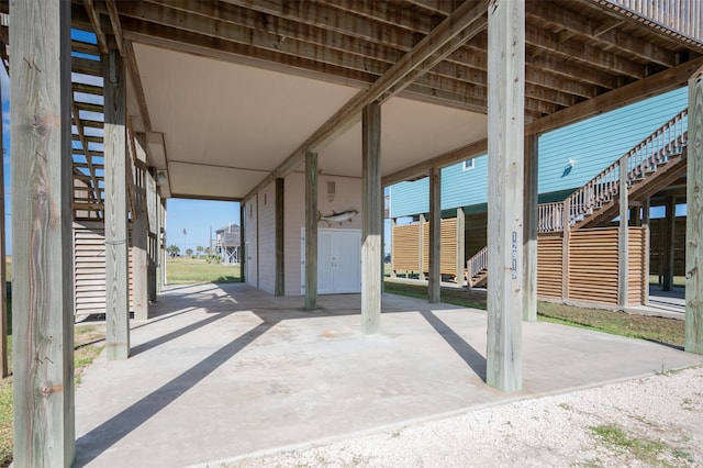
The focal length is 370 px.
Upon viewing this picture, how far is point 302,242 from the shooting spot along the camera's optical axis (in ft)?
35.6

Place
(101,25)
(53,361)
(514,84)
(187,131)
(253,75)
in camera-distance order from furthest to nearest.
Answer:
(187,131) > (253,75) > (101,25) > (514,84) > (53,361)

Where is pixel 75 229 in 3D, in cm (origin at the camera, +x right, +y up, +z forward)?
(-479, 9, 643)

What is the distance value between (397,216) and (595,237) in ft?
37.5

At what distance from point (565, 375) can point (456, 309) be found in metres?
4.62

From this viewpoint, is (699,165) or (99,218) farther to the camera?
(99,218)

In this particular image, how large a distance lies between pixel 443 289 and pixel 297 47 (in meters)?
11.0

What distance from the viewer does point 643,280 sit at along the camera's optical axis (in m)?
9.31

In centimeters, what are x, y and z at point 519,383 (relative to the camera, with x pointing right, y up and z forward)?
(145, -130, 322)

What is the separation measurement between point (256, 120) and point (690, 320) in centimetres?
693

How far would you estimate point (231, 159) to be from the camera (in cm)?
955

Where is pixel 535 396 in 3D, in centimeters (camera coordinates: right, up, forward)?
(154, -136, 312)

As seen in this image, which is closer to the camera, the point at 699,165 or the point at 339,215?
the point at 699,165

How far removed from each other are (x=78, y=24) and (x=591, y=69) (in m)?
6.56

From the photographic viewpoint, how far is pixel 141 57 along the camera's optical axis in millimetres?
4602

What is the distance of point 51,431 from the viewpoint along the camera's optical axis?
1.97 meters

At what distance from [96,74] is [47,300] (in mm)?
3572

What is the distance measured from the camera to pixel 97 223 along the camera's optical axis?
650 centimetres

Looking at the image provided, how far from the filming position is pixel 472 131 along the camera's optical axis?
7.48 meters

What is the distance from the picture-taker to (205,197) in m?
15.9

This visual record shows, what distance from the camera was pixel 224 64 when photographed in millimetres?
4715

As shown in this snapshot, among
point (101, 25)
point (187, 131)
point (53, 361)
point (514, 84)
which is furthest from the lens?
point (187, 131)

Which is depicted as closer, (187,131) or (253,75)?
(253,75)
